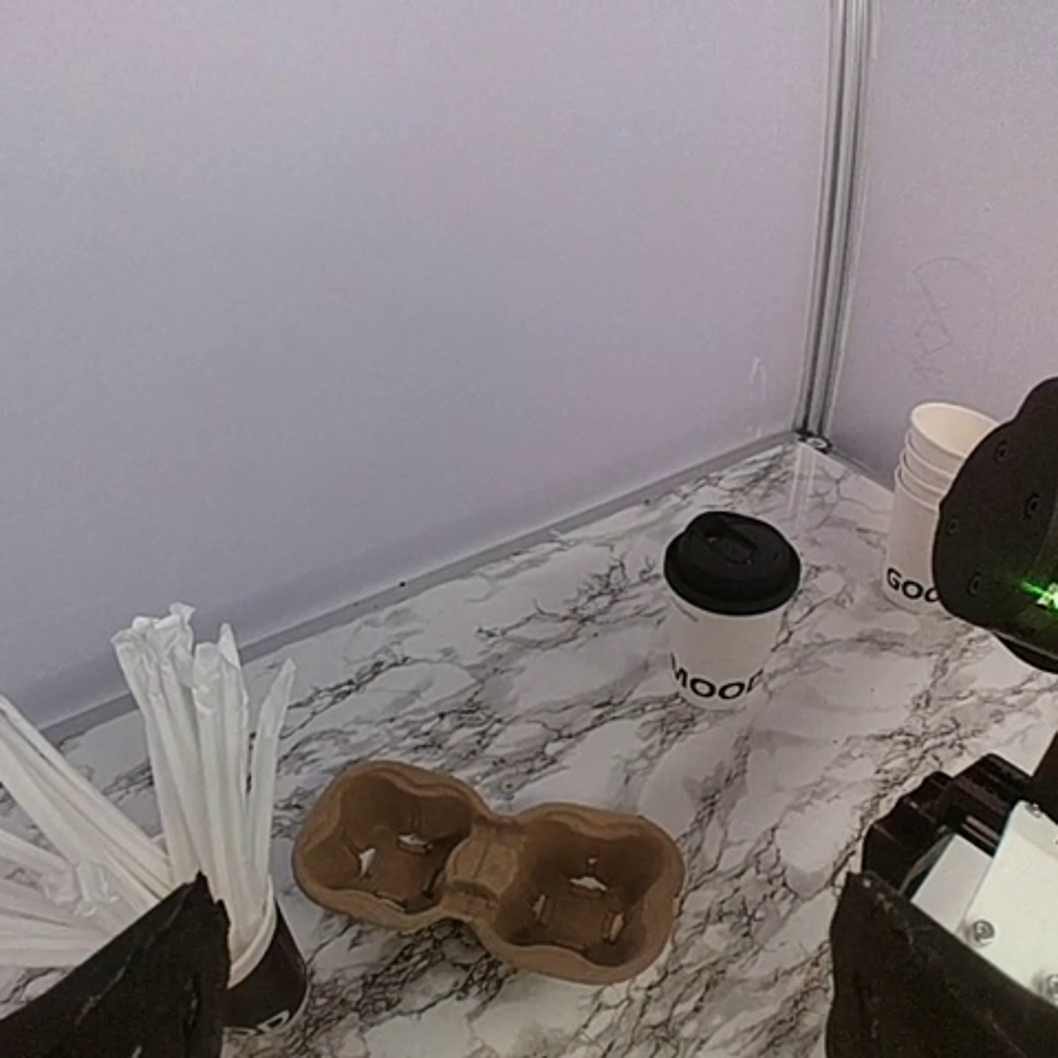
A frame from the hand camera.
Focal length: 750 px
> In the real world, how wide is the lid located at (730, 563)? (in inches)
3.4 inches
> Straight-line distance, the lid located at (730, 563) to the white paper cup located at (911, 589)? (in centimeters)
23.1 centimeters
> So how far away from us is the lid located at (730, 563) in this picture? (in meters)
0.450 meters
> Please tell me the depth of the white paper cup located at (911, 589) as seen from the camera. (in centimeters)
56.7 centimeters
